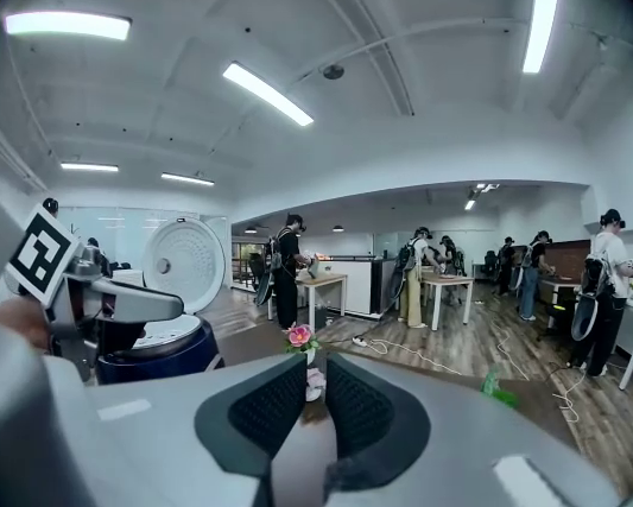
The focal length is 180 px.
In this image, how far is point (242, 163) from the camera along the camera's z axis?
4372 millimetres

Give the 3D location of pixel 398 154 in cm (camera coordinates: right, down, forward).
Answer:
(126.1, -154.9, 247.0)

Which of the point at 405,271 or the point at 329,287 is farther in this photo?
the point at 329,287

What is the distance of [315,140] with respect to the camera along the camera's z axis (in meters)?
3.331

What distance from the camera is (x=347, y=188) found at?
3028mm

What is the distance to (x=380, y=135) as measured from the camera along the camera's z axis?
259.2 centimetres

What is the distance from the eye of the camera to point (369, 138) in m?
2.708

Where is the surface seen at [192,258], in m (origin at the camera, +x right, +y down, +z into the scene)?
(-0.344, 0.009, 0.442)

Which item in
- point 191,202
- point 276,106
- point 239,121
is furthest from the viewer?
point 191,202

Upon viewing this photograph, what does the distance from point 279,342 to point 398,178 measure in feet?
9.021

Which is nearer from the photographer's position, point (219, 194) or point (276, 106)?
point (276, 106)

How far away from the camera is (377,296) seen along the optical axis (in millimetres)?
2743

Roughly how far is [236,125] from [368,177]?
2.786m

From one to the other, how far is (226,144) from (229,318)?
3812mm

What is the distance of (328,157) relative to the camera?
3.214 m

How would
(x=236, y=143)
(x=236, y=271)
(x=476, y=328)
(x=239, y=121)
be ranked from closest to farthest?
(x=476, y=328) → (x=239, y=121) → (x=236, y=143) → (x=236, y=271)

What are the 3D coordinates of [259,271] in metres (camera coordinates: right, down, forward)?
(-1.174, 0.359, 3.566)

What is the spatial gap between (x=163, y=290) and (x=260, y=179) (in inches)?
183.09

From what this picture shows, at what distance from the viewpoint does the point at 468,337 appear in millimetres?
1752

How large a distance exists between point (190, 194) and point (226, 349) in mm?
5571

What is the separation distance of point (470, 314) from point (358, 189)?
3.038 m

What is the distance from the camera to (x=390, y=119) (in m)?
2.453

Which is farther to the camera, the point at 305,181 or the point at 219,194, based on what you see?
the point at 219,194
